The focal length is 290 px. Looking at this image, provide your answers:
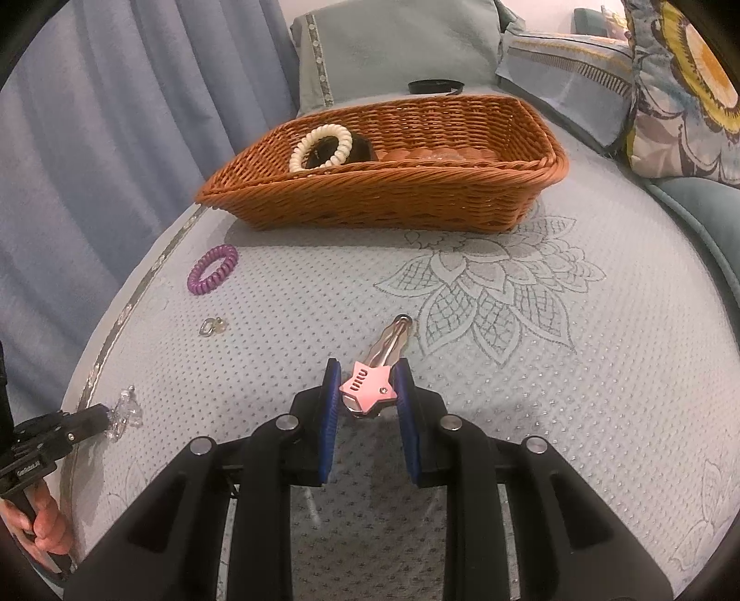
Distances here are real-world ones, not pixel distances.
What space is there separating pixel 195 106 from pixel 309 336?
738mm

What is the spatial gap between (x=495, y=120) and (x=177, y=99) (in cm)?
72.5

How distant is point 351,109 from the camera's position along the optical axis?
0.27 meters

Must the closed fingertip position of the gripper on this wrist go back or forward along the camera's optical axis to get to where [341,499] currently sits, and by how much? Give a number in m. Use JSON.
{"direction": "back", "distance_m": 0.033}

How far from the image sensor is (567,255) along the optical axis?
0.499 feet

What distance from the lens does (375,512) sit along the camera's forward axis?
9.0 centimetres

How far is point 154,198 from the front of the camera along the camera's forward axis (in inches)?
18.56

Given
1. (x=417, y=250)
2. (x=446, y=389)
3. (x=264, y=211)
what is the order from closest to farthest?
(x=446, y=389), (x=417, y=250), (x=264, y=211)

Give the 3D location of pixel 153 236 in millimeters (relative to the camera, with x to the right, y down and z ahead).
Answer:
(-442, -131, 450)

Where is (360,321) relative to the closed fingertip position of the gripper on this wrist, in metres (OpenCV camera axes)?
(-0.006, -0.025, 0.026)

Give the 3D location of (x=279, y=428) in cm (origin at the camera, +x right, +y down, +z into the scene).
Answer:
(-2.6, 3.7, 7.4)

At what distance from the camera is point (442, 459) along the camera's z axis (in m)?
0.07

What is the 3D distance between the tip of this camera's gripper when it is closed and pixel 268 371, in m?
0.06

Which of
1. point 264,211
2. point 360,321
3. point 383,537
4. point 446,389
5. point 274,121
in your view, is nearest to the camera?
point 383,537

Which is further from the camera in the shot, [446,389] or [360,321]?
[360,321]

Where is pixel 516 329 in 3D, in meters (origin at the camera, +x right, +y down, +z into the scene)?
(0.074, 0.015, 0.129)

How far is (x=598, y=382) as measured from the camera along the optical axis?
9.8 cm

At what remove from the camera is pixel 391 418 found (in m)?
0.12

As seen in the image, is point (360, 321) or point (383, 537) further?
point (360, 321)

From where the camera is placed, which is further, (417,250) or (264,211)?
(264,211)

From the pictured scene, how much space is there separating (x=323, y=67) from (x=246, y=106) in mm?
372

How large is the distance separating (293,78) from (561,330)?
4.067ft

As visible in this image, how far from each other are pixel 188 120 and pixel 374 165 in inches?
27.78

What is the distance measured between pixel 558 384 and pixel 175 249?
0.40 meters

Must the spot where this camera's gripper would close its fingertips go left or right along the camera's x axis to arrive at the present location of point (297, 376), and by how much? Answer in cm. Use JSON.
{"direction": "left", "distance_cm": 3.8}

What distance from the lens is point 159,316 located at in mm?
213

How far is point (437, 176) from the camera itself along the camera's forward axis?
0.13 metres
